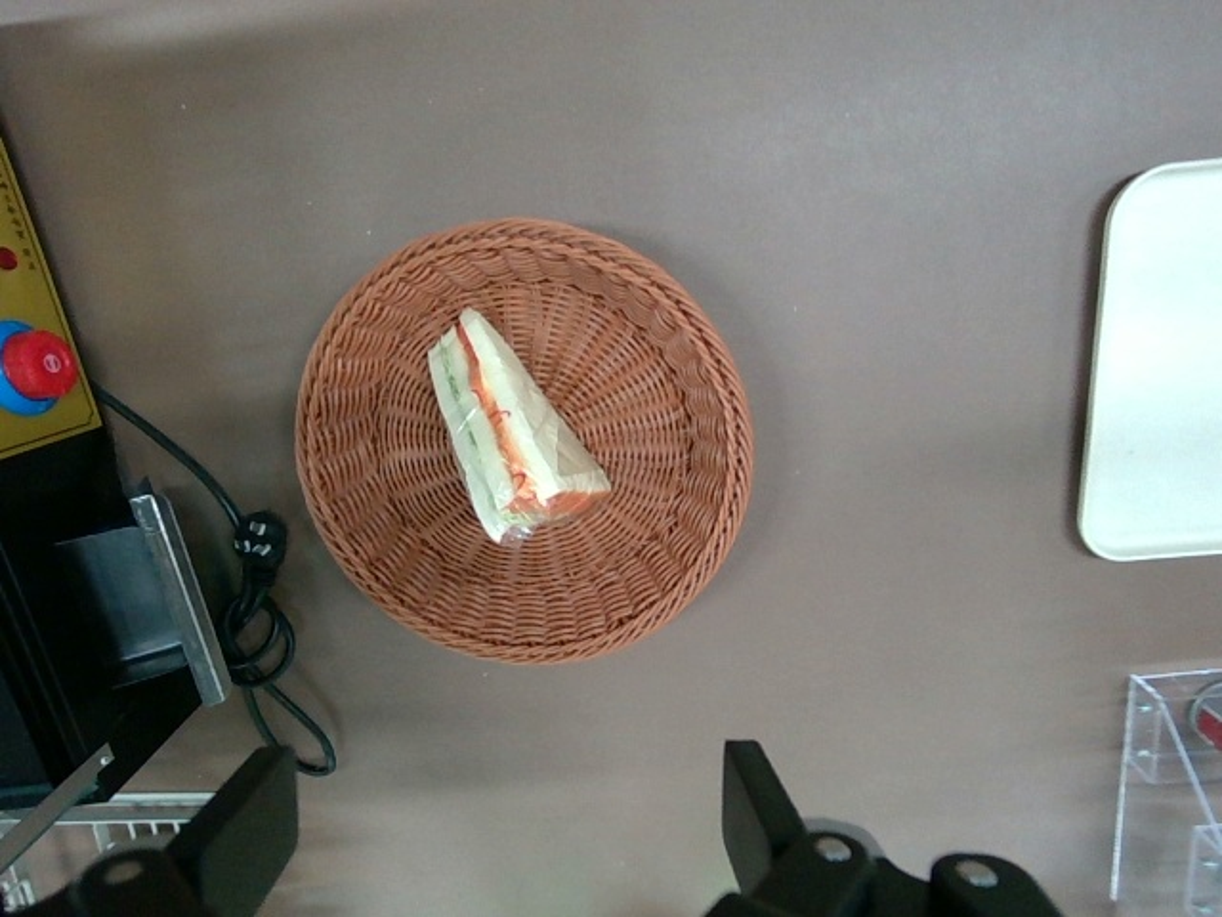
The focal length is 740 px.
Operator: closest to cam between the basket and the sandwich?
Options: the sandwich | the basket
Robot: the sandwich
Operator: Hey, how wide's the basket?
Options: 70 centimetres | 45 centimetres | 19 centimetres | 29 centimetres
Robot: 29 centimetres
